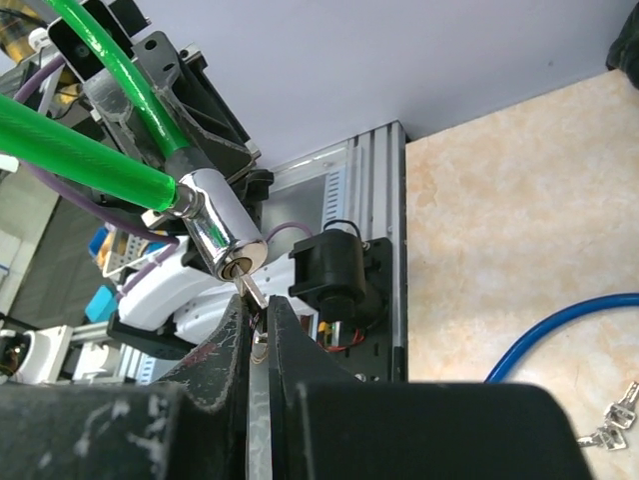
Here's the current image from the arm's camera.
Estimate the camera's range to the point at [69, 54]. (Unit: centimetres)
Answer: 25.9
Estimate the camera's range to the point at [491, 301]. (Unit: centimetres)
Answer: 49.0
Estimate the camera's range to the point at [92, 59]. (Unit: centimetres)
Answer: 26.5
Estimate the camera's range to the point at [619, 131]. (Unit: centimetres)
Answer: 50.0
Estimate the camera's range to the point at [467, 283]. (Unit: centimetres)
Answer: 51.5
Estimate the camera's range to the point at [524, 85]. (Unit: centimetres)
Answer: 62.3
